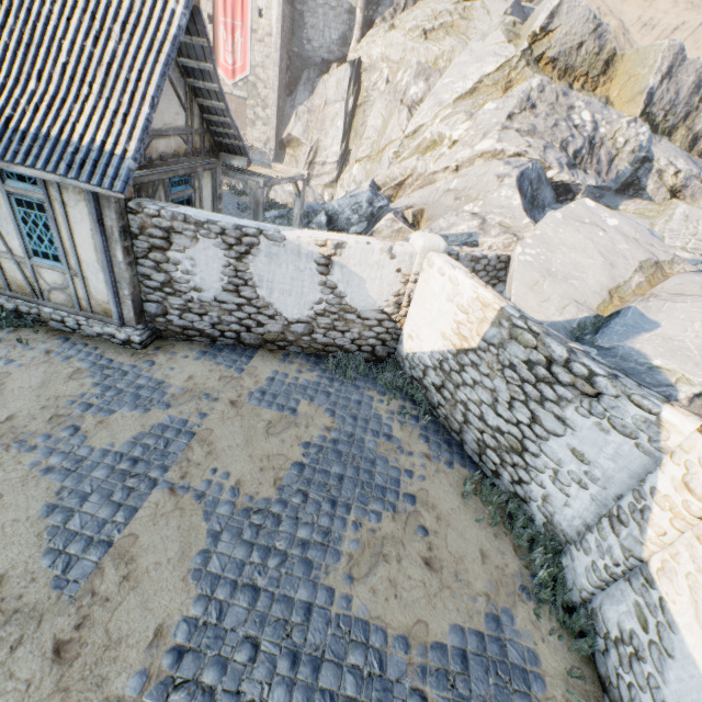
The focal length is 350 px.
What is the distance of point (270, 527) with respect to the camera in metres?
5.19

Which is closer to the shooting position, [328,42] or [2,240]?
[2,240]

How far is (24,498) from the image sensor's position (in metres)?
4.88

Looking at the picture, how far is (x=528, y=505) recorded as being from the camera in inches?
237

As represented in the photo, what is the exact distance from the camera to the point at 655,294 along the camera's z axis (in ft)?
22.6

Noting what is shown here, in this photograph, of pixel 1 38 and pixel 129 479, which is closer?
pixel 129 479

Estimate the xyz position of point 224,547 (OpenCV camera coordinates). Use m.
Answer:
(-1.75, 2.71, 4.84)

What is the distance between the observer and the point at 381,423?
7324 millimetres

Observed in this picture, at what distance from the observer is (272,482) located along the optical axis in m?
5.79

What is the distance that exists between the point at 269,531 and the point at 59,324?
6762 mm

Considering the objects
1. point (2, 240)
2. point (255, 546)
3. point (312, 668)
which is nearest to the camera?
point (312, 668)

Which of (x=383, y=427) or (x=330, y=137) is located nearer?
(x=383, y=427)

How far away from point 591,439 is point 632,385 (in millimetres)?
936

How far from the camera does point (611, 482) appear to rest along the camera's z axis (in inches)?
188

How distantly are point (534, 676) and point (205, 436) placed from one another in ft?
19.0

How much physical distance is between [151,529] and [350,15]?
42.2 meters

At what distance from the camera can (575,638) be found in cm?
473

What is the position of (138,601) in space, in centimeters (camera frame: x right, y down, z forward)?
(-253, 299, 419)

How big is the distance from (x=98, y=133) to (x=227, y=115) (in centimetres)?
346

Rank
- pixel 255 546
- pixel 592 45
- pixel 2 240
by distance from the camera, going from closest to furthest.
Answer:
1. pixel 255 546
2. pixel 2 240
3. pixel 592 45

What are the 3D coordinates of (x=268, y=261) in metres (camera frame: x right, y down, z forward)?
(-1.75, -1.89, 7.42)

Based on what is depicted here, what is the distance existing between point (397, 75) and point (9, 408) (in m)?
33.5

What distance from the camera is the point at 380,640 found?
4.32 m
